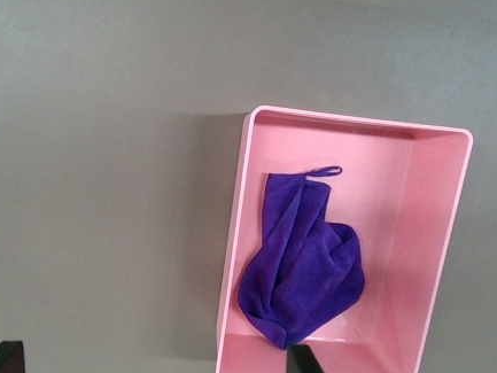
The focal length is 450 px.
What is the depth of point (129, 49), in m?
0.529
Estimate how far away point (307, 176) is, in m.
0.566
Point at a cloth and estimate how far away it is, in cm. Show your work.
Location: (303, 273)
Edge pixels: (287, 175), (306, 337)
Apparent size = sqrt((306 - 287)**2 + (337 - 175)**2) = 163 px
Actual size ~ 21.8 cm
Distance = focal length * actual size / apparent size = 450 * 21.8 / 163 = 60.2 cm
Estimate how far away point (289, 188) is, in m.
0.562
